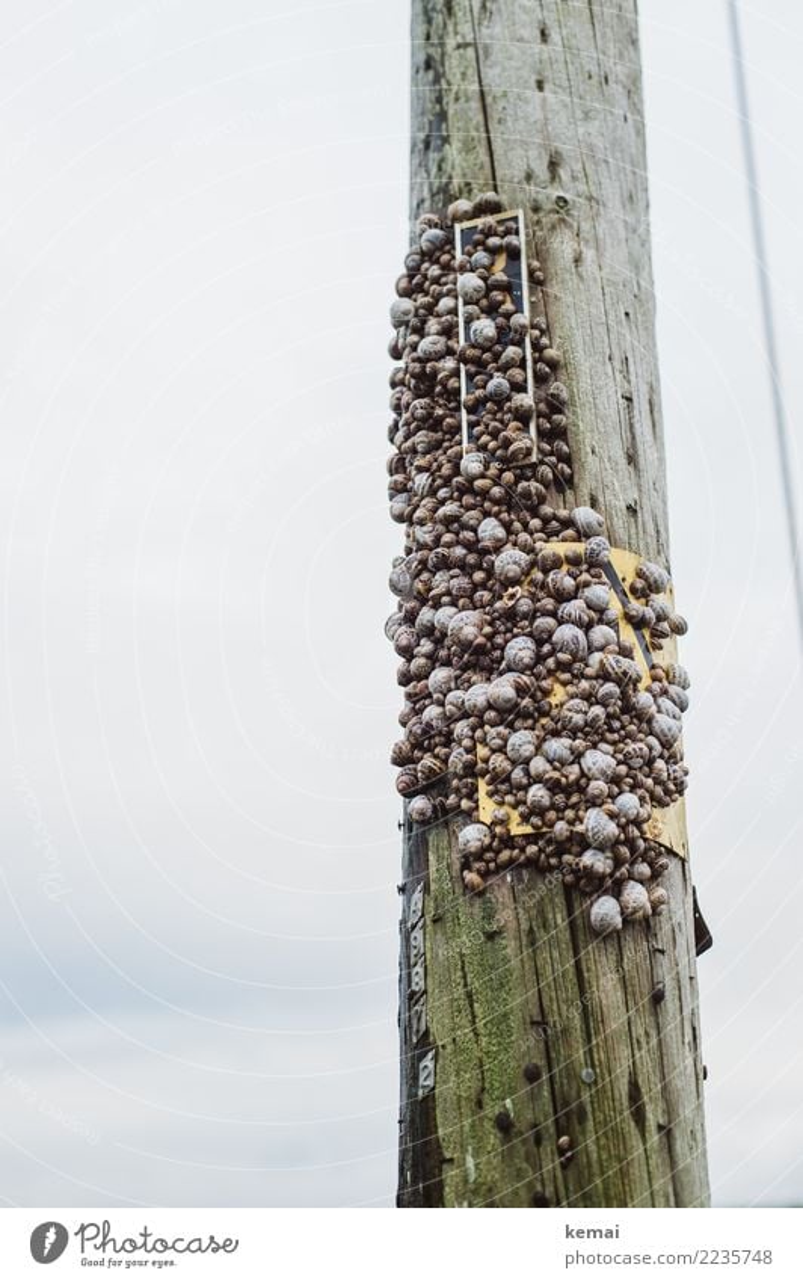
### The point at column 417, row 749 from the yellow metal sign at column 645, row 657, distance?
0.21 metres

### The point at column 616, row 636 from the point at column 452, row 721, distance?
0.15 metres

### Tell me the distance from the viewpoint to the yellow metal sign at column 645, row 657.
1.73 metres

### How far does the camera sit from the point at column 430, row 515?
1.77 metres

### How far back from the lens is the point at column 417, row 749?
1.74 metres

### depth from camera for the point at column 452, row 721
1.72 metres

